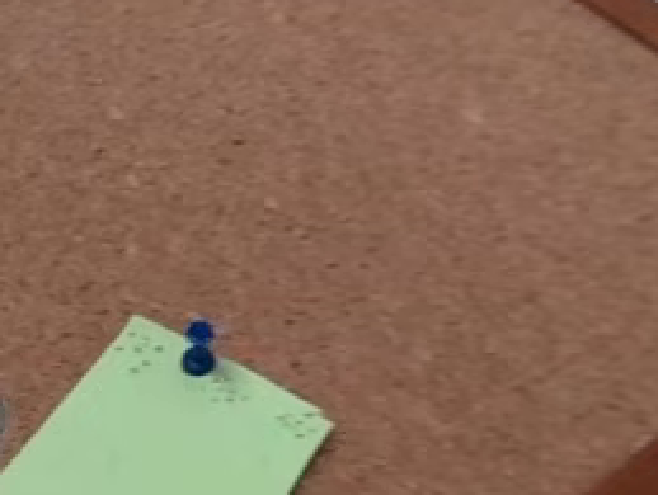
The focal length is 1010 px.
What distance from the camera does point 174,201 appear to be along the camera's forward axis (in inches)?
9.79

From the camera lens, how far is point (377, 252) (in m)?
0.243

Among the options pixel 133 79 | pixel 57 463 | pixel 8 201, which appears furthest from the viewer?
pixel 133 79

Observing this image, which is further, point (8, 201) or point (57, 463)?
point (8, 201)

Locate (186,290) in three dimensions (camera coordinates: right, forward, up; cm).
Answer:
(-3.3, 23.1, -1.0)

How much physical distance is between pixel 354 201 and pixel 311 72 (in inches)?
1.95

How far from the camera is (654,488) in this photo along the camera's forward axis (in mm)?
204

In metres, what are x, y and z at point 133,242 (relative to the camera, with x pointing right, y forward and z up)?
(-0.047, 0.239, 0.001)

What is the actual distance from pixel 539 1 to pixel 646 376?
0.446ft

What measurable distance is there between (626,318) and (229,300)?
0.091 metres

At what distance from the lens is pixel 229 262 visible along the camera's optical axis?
237 millimetres

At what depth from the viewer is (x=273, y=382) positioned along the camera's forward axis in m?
0.217

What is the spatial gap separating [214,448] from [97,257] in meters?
0.059

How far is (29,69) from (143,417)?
4.66 inches

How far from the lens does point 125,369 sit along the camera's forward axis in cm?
21.6

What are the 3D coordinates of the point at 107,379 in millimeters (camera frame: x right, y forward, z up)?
(-48, 213, -29)

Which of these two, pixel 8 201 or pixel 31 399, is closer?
pixel 31 399

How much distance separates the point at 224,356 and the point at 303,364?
0.017 metres

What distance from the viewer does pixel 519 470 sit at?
0.207 metres

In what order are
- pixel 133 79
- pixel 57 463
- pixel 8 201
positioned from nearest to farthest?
pixel 57 463 < pixel 8 201 < pixel 133 79

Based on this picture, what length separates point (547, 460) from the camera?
20.9 centimetres

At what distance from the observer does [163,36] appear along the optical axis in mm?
289
